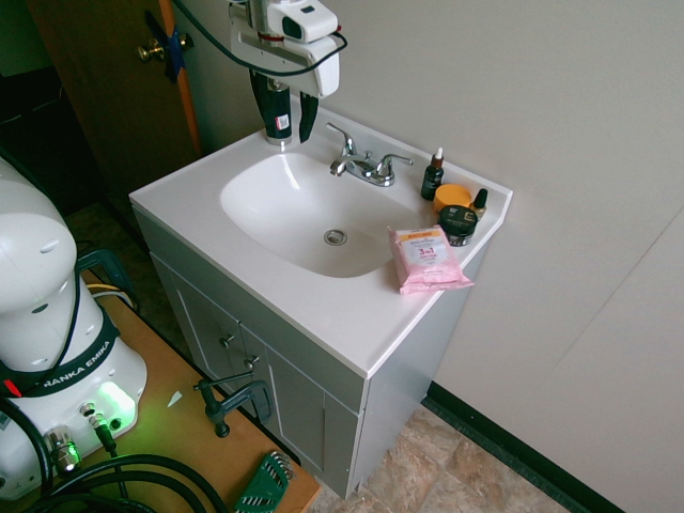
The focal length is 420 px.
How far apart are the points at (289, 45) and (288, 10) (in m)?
0.053
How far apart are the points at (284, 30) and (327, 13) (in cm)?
6.3
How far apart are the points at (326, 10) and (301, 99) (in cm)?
12.6
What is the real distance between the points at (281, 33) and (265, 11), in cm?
3.6
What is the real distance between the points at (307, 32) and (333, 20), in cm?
4.7
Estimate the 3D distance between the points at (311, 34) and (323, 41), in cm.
2.9
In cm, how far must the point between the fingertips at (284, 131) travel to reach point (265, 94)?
6.7
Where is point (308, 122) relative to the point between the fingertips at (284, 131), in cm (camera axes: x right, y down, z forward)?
4.5, -0.1, -5.0
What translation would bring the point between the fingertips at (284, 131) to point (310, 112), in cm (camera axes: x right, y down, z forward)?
4.9, -1.2, -6.3
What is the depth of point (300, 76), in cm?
61.0
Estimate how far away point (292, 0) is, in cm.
54.7
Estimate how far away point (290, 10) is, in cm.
54.6
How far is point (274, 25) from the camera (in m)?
0.562
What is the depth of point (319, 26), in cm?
54.6
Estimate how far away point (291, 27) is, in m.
0.554
